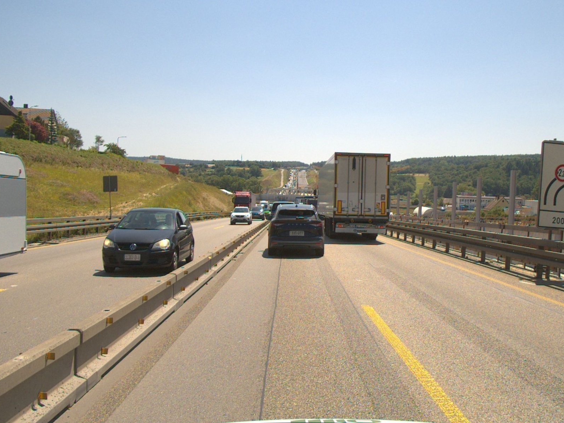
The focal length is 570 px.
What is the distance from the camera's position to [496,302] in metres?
9.50

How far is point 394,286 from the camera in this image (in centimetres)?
1141

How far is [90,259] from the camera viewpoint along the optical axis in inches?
636

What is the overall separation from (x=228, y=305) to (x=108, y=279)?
406 cm

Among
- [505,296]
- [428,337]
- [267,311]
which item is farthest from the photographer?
[505,296]

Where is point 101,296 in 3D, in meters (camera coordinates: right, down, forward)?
(-3.05, 1.38, 9.79)

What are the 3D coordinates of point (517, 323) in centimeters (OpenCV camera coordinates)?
(330, 149, 783)

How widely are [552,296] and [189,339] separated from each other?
697 centimetres

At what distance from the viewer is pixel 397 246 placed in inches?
917

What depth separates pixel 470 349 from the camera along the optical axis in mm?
6194

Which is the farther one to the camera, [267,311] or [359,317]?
[267,311]

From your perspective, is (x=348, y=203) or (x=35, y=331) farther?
(x=348, y=203)

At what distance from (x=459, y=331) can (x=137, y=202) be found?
66.6 m

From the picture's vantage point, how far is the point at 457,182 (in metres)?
37.5

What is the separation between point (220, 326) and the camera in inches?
291

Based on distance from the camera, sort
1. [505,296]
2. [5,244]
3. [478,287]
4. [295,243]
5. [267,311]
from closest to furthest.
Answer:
[267,311], [505,296], [478,287], [5,244], [295,243]

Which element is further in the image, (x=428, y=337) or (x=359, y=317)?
(x=359, y=317)

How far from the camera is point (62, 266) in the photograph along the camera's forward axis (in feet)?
48.0

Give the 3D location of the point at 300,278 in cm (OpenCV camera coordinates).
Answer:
(39, 137, 1222)

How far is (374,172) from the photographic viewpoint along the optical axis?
25924mm

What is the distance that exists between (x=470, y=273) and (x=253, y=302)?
6991mm

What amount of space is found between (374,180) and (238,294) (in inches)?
665

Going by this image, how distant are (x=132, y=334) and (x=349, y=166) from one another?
20400 millimetres
